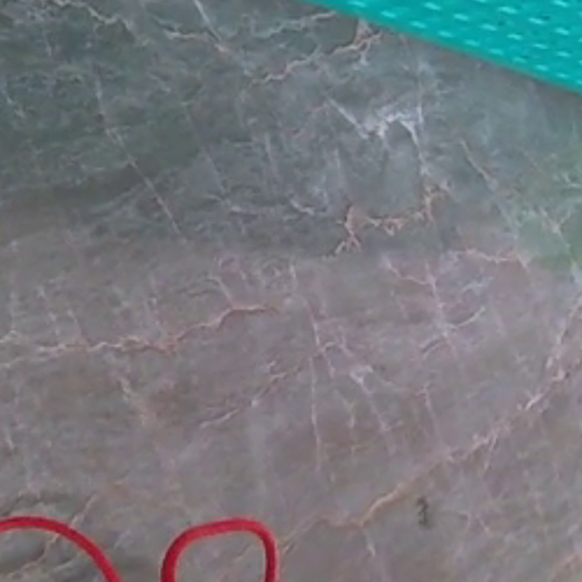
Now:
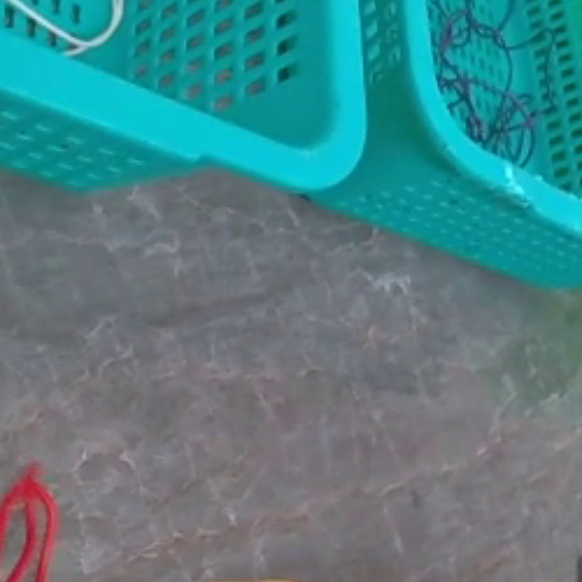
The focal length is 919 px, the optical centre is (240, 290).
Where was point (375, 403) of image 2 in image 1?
[357, 354]
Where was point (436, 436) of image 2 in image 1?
[462, 391]
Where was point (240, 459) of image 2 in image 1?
[79, 523]
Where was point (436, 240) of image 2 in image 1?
[473, 42]
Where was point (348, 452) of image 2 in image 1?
[303, 457]
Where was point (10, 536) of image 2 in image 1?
out of view
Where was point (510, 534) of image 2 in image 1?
[574, 528]
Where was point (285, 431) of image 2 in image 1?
[176, 445]
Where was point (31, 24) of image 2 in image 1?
out of view
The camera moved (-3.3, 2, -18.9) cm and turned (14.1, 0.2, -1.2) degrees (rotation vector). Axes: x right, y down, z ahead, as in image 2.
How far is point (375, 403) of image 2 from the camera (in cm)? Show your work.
Same point in image 1: (357, 354)
Lens distortion: small
With the camera's turn undone = (357, 354) rotated by (-14.1, -0.2, 1.2) degrees = (356, 593)
Parallax in y = 593 - 403 = 190 px
Pixels from centre = 593 - 290 = 303 px
Depth = (focal length × move down - pixels from centre × move ahead) / parallax = (919 × 2 - 303 × (-18.9)) / 190 = (1838 - (-5726.7)) / 190 = 7564.7 / 190 = 39.8 cm
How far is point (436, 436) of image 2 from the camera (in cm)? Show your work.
Same point in image 1: (462, 391)
Lens distortion: small
With the camera's turn undone = (462, 391) rotated by (-14.1, -0.2, 1.2) degrees = (467, 636)
Parallax in y = 636 - 436 = 200 px
Pixels from centre = 636 - 290 = 346 px
Depth = (focal length × move down - pixels from centre × move ahead) / parallax = (919 × 2 - 346 × (-18.9)) / 200 = (1838 - (-6539.4)) / 200 = 8377.4 / 200 = 41.9 cm
